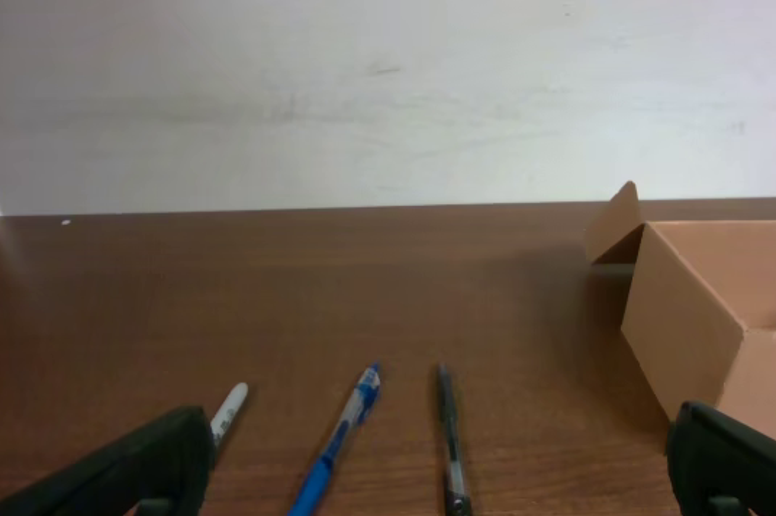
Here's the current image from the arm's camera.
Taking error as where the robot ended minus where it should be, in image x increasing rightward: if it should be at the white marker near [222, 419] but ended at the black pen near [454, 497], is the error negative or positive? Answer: Positive
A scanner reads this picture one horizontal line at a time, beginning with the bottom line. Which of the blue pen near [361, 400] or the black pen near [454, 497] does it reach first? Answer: The black pen
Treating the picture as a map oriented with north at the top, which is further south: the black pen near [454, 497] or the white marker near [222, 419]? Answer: The black pen
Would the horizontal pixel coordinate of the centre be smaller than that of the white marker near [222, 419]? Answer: No
